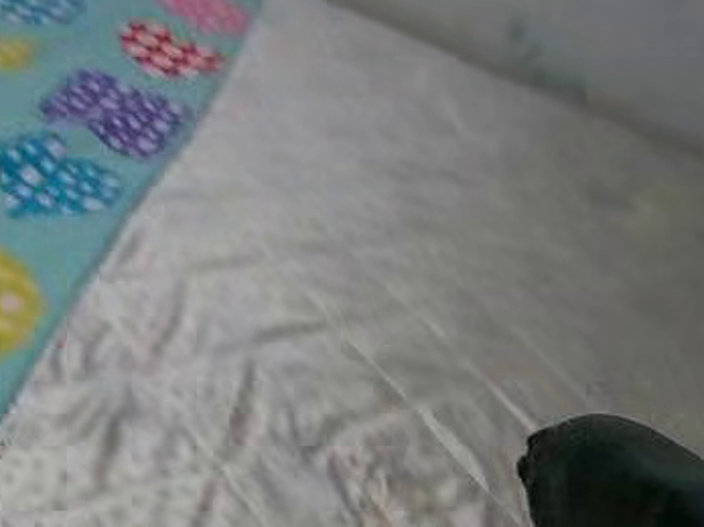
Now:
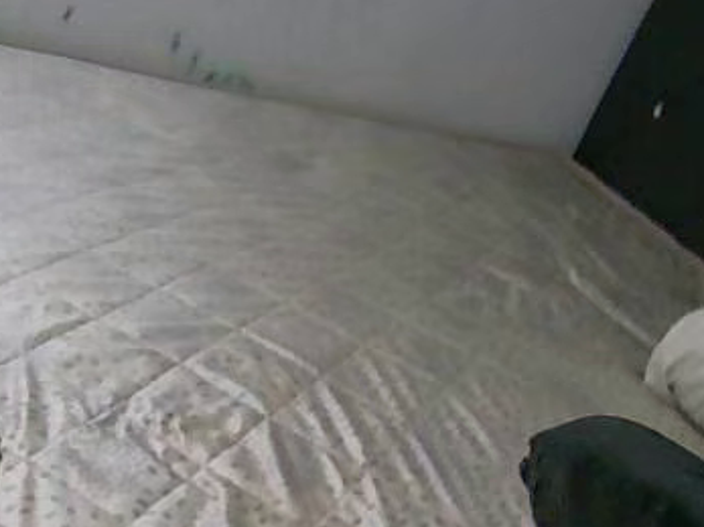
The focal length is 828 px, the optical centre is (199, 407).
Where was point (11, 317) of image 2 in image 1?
[246, 301]
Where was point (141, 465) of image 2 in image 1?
[331, 508]
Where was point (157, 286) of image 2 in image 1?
[409, 307]
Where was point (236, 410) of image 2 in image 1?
[454, 476]
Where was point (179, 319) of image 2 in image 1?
[423, 351]
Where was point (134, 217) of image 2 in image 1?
[409, 222]
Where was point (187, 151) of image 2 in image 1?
[490, 158]
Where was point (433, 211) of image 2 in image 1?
out of view
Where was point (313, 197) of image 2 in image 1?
[619, 245]
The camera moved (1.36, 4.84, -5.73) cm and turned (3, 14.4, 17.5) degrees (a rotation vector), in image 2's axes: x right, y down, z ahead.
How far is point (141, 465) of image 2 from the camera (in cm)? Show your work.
Match in image 1: (331, 508)
Lens distortion: small
With the camera's turn undone = (331, 508) rotated by (-3, -14.4, -17.5) degrees = (156, 538)
Parallax in y = 538 − 465 = 73 px
Pixels from centre = 538 − 407 = 131 px
Depth = (focal length × move down − pixels from centre × move ahead) ÷ parallax = (828 × 4.84 − 131 × (-5.73)) ÷ 73 = (4007.52 − (-750.63)) ÷ 73 = 4758.15 ÷ 73 = 65.2 cm
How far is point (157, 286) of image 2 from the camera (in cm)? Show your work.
Match in image 1: (409, 307)
Lens distortion: small
With the camera's turn undone = (409, 307) rotated by (-3, -14.4, -17.5) degrees = (167, 327)
Parallax in y = 327 − 286 = 41 px
Pixels from centre = 327 − 407 = -80 px
Depth = (focal length × move down − pixels from centre × move ahead) ÷ parallax = (828 × 4.84 − (-80) × (-5.73)) ÷ 41 = (4007.52 − 458.4) ÷ 41 = 3549.12 ÷ 41 = 86.6 cm
